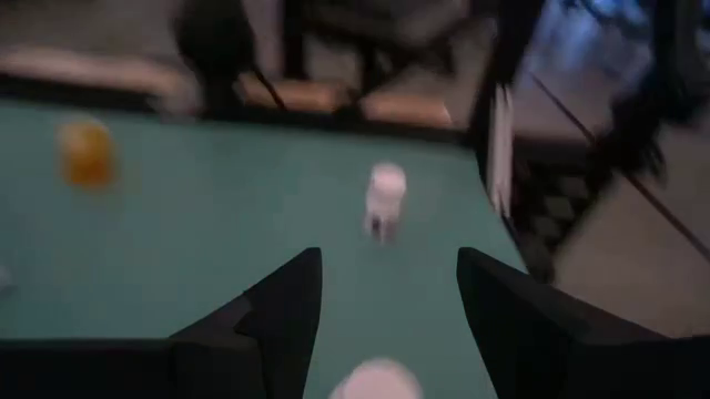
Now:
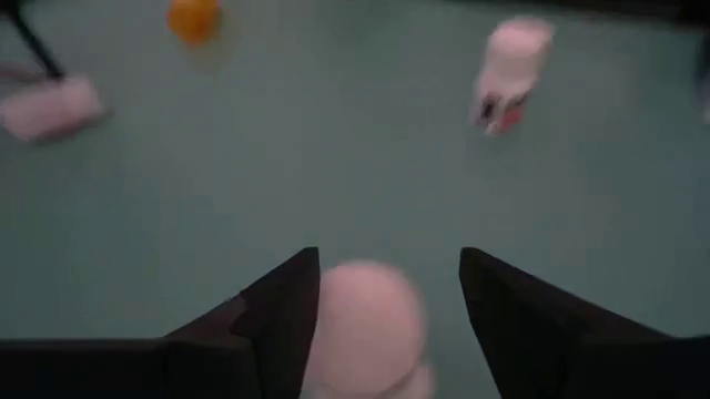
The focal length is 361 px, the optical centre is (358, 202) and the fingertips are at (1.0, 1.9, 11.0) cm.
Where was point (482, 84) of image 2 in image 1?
[368, 206]
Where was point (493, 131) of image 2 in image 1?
[382, 238]
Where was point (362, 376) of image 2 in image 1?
out of view
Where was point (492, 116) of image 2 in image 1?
[379, 228]
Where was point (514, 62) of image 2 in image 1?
[386, 193]
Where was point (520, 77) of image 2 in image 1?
[392, 203]
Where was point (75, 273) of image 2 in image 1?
out of view
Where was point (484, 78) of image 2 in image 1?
[369, 201]
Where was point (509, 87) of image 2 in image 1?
[386, 210]
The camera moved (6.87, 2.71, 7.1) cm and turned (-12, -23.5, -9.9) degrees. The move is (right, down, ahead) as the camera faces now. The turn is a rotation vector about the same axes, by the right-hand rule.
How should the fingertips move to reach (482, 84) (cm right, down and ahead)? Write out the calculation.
In image 1: (368, 206)
Lens distortion: small
With the camera's turn undone = (368, 206) rotated by (12, 23.5, 9.9) degrees = (535, 141)
Parallax in y = 141 - 84 = 57 px
Pixels from centre = 141 - 202 = -61 px
Depth = (focal length * move down - pixels from centre * move ahead) / parallax = (361 * 2.71 - (-61) * 7.1) / 57 = (978.31 - (-433.1)) / 57 = 1411.41 / 57 = 24.8 cm
Right of the camera = (x - centre x) * depth / focal length = (482 - 358) * 24.8 / 361 = 8.5 cm
Down from the camera = (y - centre y) * depth / focal length = (84 - 202) * 24.8 / 361 = -8.1 cm
From the fingertips = (right, down, depth) - fingertips = (8.5, -8.1, 24.8) - (1.0, 1.9, 11.0) = (7.5, -10.0, 13.8) cm
Would the fingertips close on that exact spot? no
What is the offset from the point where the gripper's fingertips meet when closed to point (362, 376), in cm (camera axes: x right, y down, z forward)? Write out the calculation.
In image 1: out of view, so can't triangulate
Depth by eye ~ 10.0 cm
Right of the camera = (x - centre x) * depth / focal length = (362 - 358) * 10.0 / 361 = 0.1 cm
Down from the camera = (y - centre y) * depth / focal length = (376 - 202) * 10.0 / 361 = 4.8 cm
From the fingertips = (right, down, depth) - fingertips = (0.1, 4.8, 10.0) - (1.0, 1.9, 11.0) = (-0.9, 2.9, -1.0) cm
Would the fingertips close on that exact spot? no
